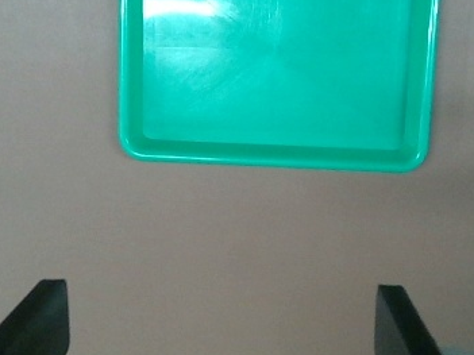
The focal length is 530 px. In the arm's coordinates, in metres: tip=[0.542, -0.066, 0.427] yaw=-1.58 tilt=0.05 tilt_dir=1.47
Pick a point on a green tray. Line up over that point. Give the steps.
Green tray: at (276, 47)
Going straight down, the gripper lands at: (265, 140)
Error right in the image ≈ 0.013 m
Error up in the image ≈ 0.104 m
Image right, in the arm's axes = (cos(yaw), sin(yaw)) = (cos(-1.58), sin(-1.58)) = (-0.009, -1.000)
Image up, in the arm's axes = (-sin(yaw), cos(yaw)) = (1.000, -0.009)
Move = error right × image right + error up × image up = 0.013 × (-0.009, -1.000) + 0.104 × (1.000, -0.009) = (0.104, -0.014) m
Target = tip + move = (0.542, -0.066) + (0.104, -0.014) = (0.646, -0.080) m
Length of the move = √(0.104² + (-0.014)²) = 0.105 m
Lined up to begin with (within 0.02 m)? 0.105 ≥ 0.02, so no
